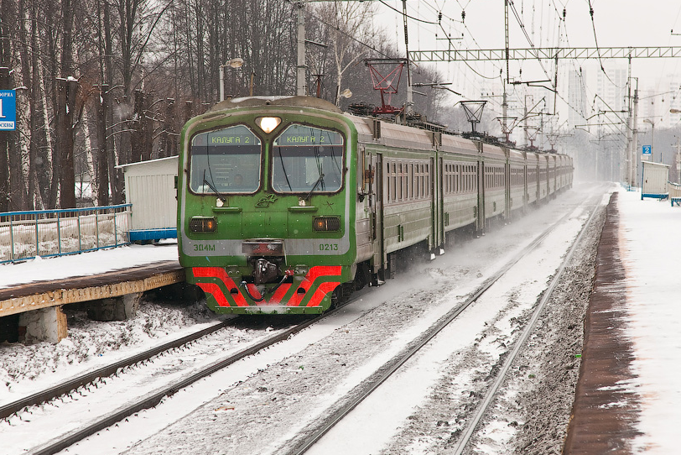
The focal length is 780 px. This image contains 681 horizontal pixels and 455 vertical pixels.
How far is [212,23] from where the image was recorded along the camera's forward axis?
4023 cm

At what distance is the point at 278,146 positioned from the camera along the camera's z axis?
11.5 metres

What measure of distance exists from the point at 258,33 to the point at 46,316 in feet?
127

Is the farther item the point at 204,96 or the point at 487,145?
the point at 204,96

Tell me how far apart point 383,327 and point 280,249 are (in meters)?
1.86

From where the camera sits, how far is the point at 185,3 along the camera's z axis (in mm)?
37473

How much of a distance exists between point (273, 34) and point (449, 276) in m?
35.7

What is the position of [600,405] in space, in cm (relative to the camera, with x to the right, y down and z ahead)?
(201, 138, 600)

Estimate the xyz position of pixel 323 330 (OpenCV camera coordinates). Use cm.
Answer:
(-24, 146, 1122)

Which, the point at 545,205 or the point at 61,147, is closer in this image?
the point at 61,147

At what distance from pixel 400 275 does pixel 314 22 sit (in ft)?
134

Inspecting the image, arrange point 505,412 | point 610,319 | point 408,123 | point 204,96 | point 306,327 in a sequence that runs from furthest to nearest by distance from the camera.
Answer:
point 204,96 > point 408,123 > point 306,327 > point 610,319 > point 505,412

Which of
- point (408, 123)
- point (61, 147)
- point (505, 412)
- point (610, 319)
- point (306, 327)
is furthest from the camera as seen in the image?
point (61, 147)

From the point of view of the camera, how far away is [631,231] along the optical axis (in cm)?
2281

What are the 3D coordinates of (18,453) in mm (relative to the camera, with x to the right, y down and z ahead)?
(-2610, 1830, 6496)

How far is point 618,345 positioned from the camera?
795cm

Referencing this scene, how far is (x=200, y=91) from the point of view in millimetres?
38790

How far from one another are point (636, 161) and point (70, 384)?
167 feet

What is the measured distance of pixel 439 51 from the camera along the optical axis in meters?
33.0

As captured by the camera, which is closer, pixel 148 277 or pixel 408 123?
pixel 148 277

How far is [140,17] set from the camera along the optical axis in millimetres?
34273

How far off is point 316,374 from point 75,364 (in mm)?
2971

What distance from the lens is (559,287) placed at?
1482cm
